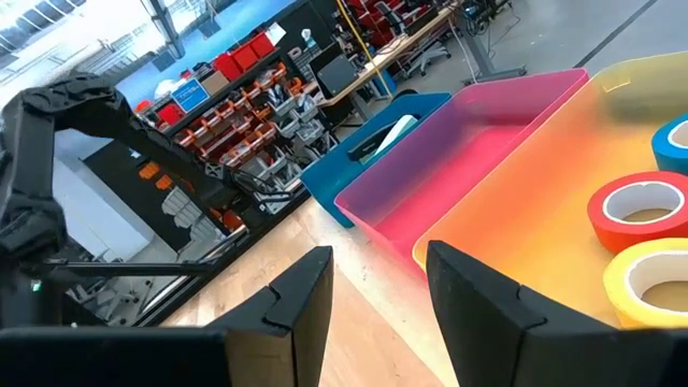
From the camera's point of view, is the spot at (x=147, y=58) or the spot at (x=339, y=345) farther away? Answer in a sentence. Depth comparison of the spot at (x=339, y=345) and the spot at (x=147, y=58): the farther is the spot at (x=147, y=58).
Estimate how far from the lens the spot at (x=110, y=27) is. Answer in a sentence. Measured from the camera, the spot at (x=110, y=27) is 377.5 cm away.
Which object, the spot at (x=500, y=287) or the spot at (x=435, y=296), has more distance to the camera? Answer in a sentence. From the camera's viewpoint, the farther of the spot at (x=500, y=287) and the spot at (x=435, y=296) is the spot at (x=435, y=296).
